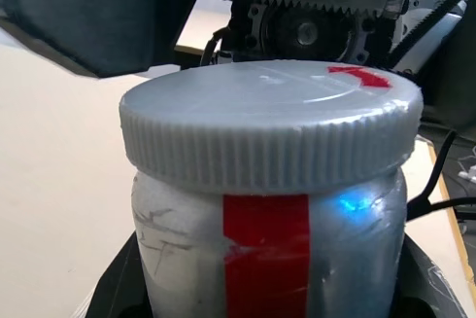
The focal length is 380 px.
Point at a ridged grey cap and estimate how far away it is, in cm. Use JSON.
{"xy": [282, 126], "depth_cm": 5.7}
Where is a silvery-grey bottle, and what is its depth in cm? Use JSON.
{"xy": [268, 192], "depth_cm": 6.1}
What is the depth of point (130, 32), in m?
0.108
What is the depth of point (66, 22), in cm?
8.7
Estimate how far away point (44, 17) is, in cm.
8.1
